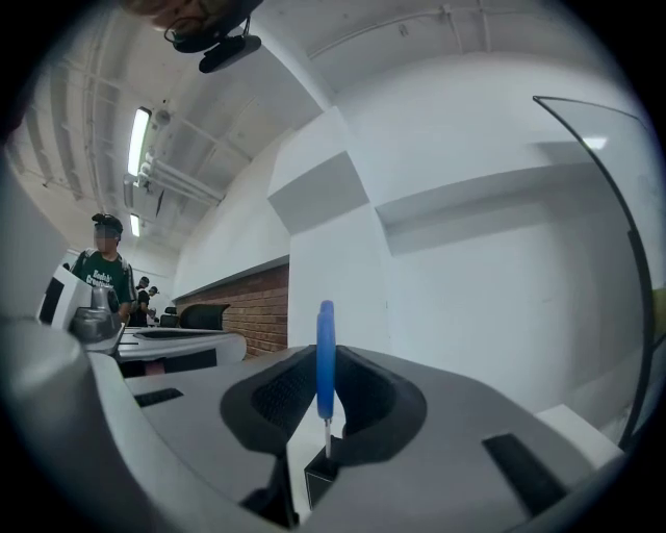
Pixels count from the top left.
Q: What's the range from the camera to the scissors located at (326, 359)?
A: 0.089 m
Q: Taking depth into account, what's the distance between the spot at pixel (432, 227) and the scissors located at (326, 359)?
A: 0.663 m
Q: is the spot at pixel (326, 203) nearer to camera compared to the spot at pixel (392, 293)
(yes/no)
A: no
Q: Guess how far the spot at pixel (329, 361) is from the lens.
A: 0.089 m
Q: the spot at pixel (300, 240) further than 2 m from cam
(yes/no)
A: no
Q: How far away does the spot at pixel (432, 227) sit from the point where this was shot?
A: 0.561 m
Q: Any idea how far the spot at pixel (329, 361) is from the spot at pixel (326, 203)?
A: 0.586 m
Q: How far into the scene is the spot at pixel (436, 262), counting from the camera?
A: 0.527 m
